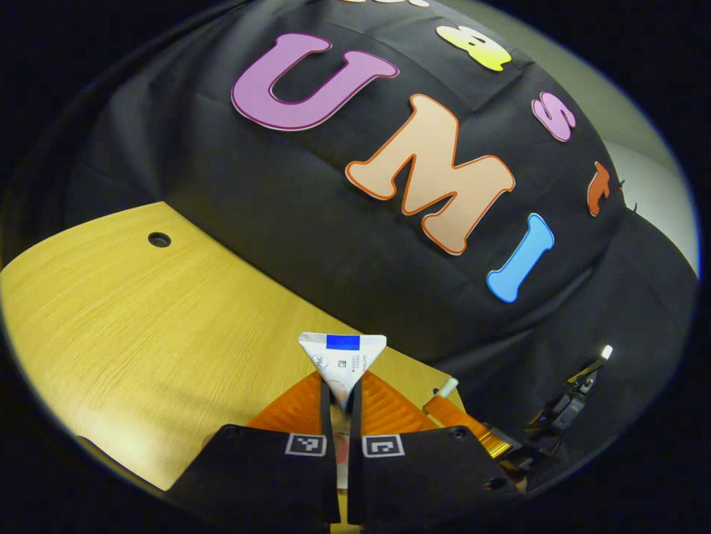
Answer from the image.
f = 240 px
> I want to know how far point (515,211) is from the camera. Give it in inches.
19.4 inches
> Give me the range from the camera to point (404,255). Give it in inches.
21.0 inches
> Compare the depth of point (532,340) and point (265,283); which is closer to the camera?
point (265,283)
> Farther one, point (370,176) or point (155,351)?
point (370,176)
> what is distance of point (464,375) to the camera
Give it in inches.
29.5 inches
